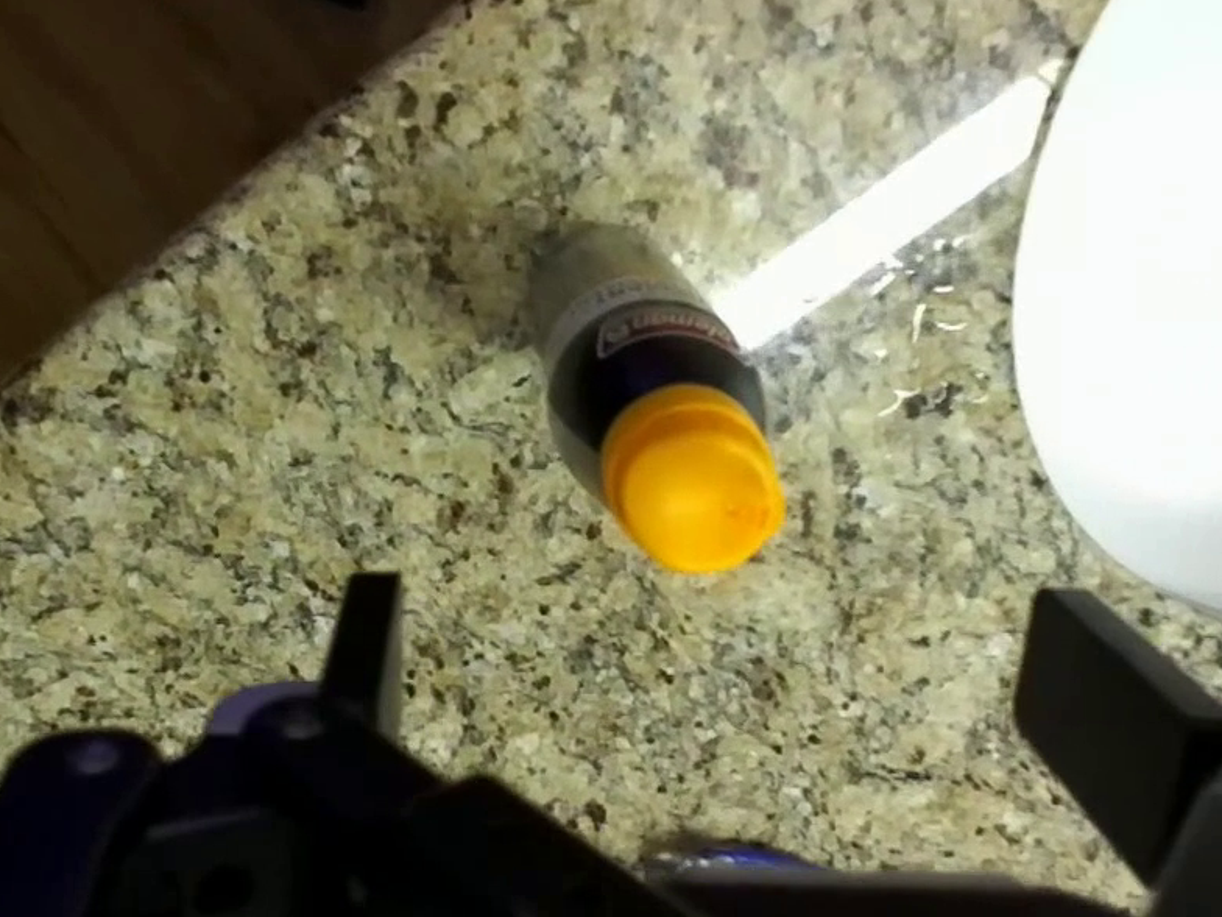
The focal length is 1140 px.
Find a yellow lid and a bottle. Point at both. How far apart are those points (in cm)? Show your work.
Yellow lid: pixel (689, 465), depth: about 21.7 cm
Bottle: pixel (655, 384), depth: about 23.8 cm
Gap in the image plane: about 1.8 cm
Depth gap = 23.8 - 21.7 = 2.1 cm
Straight-line distance = sqrt(gap in the image plane^2 + depth gap^2) = sqrt(1.8^2 + 2.1^2) = 2.8 cm
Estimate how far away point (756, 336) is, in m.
0.410
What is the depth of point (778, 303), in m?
0.405
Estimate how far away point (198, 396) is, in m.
0.415
